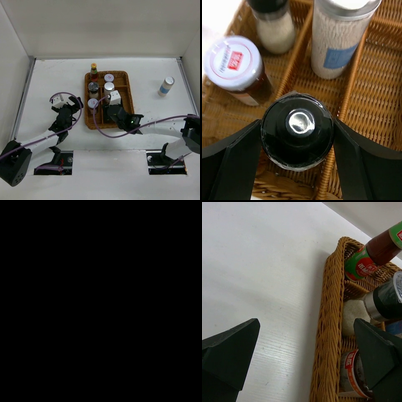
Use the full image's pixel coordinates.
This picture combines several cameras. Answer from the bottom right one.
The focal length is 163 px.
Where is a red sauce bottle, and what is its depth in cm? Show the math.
Position in the image: (381, 245)
Edge pixels: (384, 231), (400, 251)
Size in pixels = sqrt((400 - 384)**2 + (251 - 231)**2) = 26 px
Real size ~ 4.2 cm
Depth = focal length * real size / size in pixels = 163 * 4.2 / 26 = 26.3 cm
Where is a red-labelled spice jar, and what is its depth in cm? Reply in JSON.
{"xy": [353, 372], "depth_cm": 19.6}
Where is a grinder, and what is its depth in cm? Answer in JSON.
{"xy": [393, 300], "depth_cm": 19.8}
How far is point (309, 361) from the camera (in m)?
0.25
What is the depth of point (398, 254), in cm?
61.4
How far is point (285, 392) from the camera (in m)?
0.22
